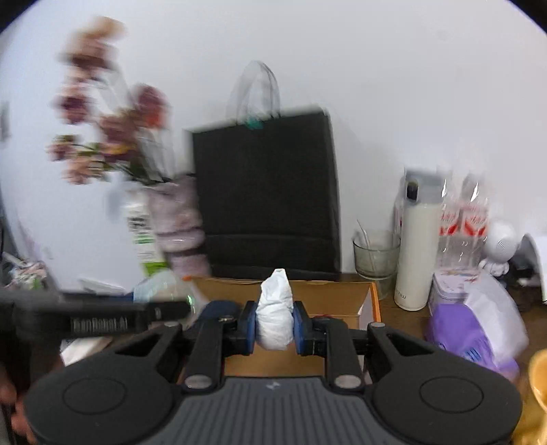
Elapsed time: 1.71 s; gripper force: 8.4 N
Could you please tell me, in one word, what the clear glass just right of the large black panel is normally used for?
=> Drinking
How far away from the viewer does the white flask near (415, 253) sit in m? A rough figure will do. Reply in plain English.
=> Along the camera's viewing axis, the white flask near (415, 253) is 0.34 m out.
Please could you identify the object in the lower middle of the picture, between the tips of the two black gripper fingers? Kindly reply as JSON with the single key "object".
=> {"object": "crumpled white tissue"}
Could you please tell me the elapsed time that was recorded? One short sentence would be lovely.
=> The elapsed time was 1.71 s.
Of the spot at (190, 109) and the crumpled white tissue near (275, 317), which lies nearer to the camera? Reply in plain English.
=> Of the two, the spot at (190, 109) and the crumpled white tissue near (275, 317), the one nearest the camera is the crumpled white tissue near (275, 317).
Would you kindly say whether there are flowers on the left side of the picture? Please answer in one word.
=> Yes
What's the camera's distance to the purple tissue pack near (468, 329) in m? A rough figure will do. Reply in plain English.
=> Looking through the camera, the purple tissue pack near (468, 329) is about 0.23 m away.
